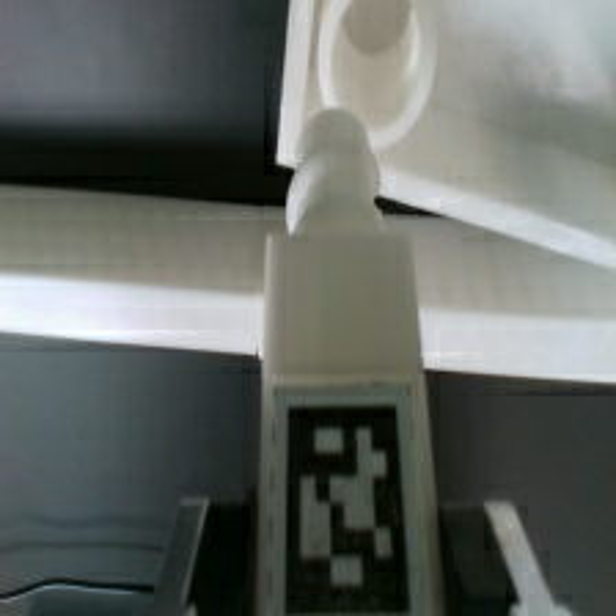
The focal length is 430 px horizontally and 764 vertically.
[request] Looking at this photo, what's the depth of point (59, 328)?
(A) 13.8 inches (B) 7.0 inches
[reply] (B)
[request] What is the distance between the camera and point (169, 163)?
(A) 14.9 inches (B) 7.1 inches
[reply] (B)
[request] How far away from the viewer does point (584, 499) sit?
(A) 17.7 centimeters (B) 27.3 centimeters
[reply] (B)
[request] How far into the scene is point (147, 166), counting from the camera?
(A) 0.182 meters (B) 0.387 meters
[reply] (A)
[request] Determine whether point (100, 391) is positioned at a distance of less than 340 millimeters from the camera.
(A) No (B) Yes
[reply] (B)
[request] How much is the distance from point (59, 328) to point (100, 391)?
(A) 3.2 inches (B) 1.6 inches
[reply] (A)
